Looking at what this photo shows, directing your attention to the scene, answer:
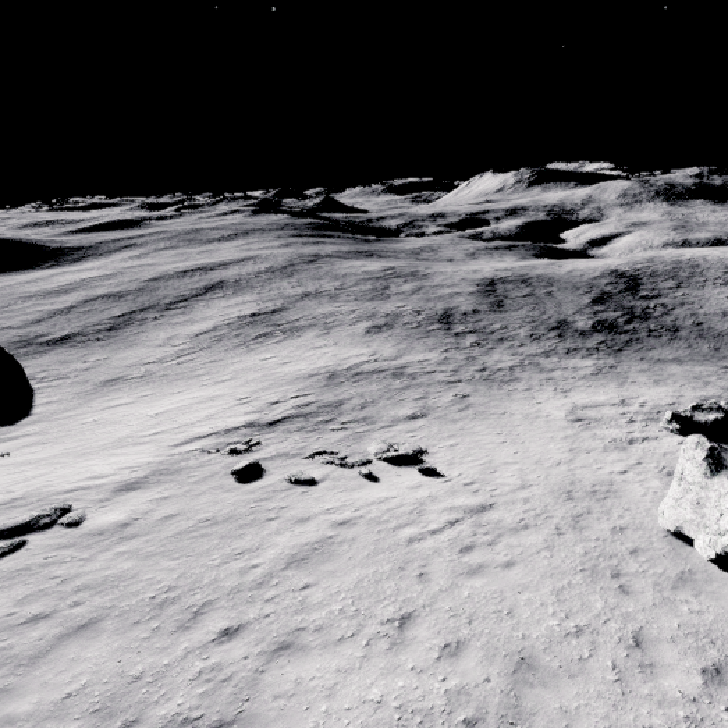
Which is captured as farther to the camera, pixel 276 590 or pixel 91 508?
pixel 91 508

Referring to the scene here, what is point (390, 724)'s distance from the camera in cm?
675

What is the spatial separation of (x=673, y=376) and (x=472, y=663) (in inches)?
1242

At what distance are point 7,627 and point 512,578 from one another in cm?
1020

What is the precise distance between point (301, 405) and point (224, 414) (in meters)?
4.24

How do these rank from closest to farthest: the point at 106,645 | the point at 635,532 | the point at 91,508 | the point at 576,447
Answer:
the point at 106,645, the point at 635,532, the point at 91,508, the point at 576,447

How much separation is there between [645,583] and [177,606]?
9.65 metres

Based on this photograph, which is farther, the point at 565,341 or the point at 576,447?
the point at 565,341

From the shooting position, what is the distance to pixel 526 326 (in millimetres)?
43757

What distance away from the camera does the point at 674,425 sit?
18904mm

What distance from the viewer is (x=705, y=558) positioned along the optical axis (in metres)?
9.30

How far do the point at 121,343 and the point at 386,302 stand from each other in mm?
30820

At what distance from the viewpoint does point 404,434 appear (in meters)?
20.6

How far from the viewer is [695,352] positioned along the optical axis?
36.5 m

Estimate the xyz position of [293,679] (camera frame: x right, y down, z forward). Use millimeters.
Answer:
(-1135, 5139, 7651)

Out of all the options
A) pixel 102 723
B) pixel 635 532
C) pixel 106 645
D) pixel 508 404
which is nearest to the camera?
pixel 102 723

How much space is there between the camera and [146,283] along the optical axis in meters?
79.9

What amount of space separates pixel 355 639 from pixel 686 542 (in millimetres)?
8169

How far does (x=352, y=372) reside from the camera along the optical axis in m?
31.3

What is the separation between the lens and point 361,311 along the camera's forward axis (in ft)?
171

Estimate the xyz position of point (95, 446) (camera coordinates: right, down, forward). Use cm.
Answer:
(-1286, 389, 2241)

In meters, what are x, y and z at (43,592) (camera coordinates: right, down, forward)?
(-7.01, 4.99, 10.50)
